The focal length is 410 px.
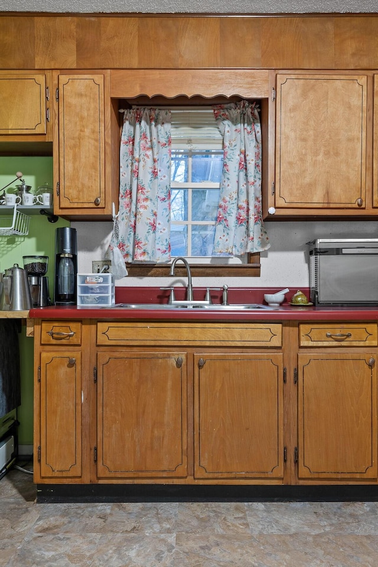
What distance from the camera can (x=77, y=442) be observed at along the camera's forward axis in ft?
6.61

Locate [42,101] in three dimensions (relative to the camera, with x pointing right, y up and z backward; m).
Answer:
(-0.84, 1.04, -2.32)

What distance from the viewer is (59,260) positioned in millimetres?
2492

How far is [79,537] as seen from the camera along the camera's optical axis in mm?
1759

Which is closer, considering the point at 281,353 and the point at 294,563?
the point at 294,563

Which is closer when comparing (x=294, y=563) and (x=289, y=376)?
(x=294, y=563)

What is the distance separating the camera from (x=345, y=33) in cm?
230

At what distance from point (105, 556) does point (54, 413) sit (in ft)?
2.23

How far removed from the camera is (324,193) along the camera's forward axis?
232 cm

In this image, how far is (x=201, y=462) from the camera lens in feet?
6.56

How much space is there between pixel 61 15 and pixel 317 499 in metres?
2.97

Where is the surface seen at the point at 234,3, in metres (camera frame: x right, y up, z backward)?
(0.25, 1.55, -2.24)

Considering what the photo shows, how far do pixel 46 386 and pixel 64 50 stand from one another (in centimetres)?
187

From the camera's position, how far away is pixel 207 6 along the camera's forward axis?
226 centimetres

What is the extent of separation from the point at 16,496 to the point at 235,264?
182cm

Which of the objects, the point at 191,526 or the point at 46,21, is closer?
the point at 191,526

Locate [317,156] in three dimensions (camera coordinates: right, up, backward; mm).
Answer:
(732, 722, -2309)

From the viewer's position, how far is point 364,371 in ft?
6.57

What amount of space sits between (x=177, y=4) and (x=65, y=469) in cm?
254

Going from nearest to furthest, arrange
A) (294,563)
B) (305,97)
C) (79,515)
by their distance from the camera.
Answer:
1. (294,563)
2. (79,515)
3. (305,97)

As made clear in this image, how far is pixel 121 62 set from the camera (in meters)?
2.30

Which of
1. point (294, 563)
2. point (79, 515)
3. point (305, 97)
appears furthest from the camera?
point (305, 97)

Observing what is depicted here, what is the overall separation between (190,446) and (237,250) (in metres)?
1.24
